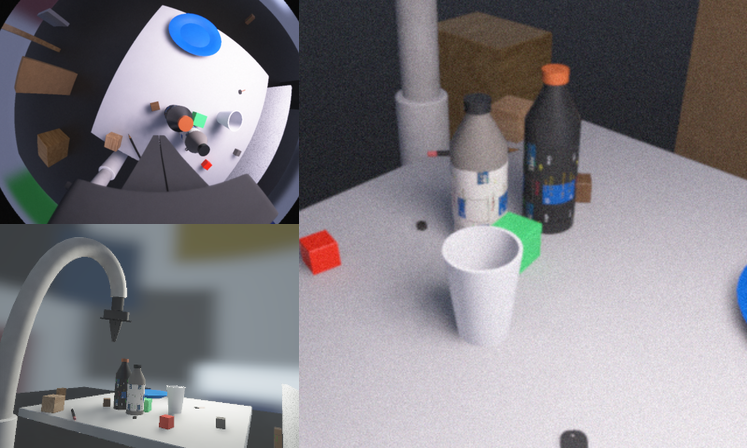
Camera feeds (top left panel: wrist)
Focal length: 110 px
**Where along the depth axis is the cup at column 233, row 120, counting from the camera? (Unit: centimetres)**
Roughly 32.0 centimetres.

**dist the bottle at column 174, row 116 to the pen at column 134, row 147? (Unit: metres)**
Roughly 0.249 metres.

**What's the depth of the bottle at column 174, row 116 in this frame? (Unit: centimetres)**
Roughly 23.1 centimetres.

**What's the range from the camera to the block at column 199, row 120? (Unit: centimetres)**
Roughly 34.0 centimetres.

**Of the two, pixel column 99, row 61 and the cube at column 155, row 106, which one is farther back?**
Pixel column 99, row 61.

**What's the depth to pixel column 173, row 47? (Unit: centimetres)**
Roughly 36.7 centimetres.

